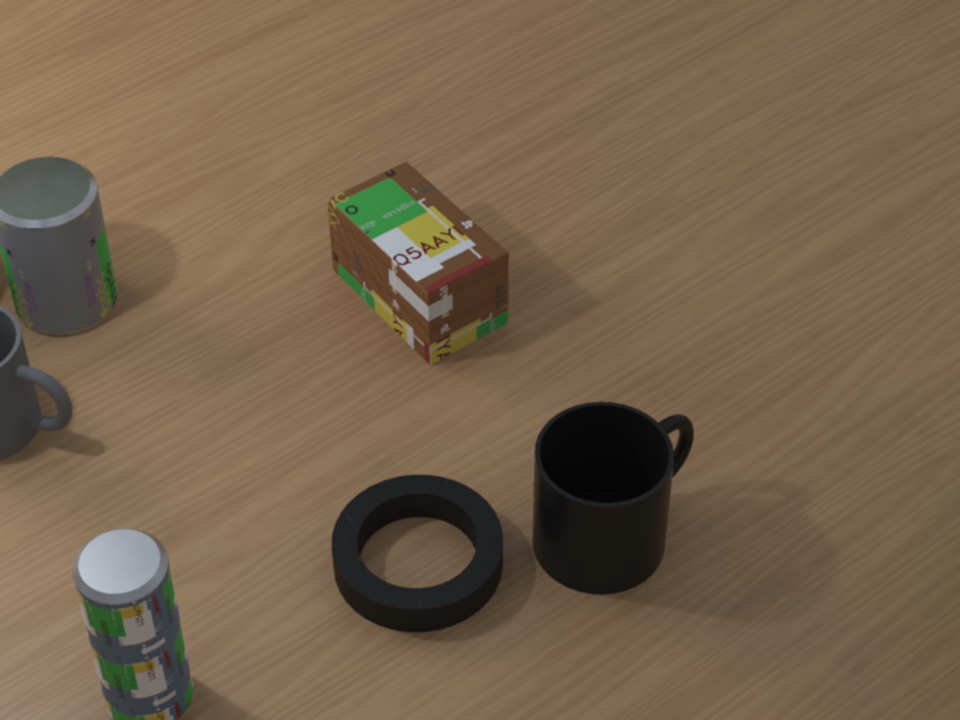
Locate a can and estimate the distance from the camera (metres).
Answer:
[55, 245], 1.315 metres

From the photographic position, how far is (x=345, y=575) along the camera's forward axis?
120.0cm

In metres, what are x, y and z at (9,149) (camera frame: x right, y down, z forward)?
(-0.372, -0.166, 1.523)

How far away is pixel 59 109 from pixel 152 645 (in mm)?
613

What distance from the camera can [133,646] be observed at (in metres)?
1.083

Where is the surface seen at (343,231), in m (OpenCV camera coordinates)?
(-0.098, -0.092, 1.377)

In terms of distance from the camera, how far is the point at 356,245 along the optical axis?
53.91 inches

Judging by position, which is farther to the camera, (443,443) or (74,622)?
(443,443)

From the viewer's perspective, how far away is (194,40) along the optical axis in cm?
162.1

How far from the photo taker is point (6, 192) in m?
1.321

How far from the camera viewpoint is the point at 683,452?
1250 millimetres

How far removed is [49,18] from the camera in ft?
5.391

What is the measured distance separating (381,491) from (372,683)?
0.134 meters

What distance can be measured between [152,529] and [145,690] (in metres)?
0.164

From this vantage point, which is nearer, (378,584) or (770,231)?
(378,584)

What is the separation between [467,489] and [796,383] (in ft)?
0.845

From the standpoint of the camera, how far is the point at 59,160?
1344mm

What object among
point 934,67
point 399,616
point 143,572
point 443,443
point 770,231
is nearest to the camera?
point 143,572

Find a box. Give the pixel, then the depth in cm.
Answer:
(419, 262), 132.8 cm
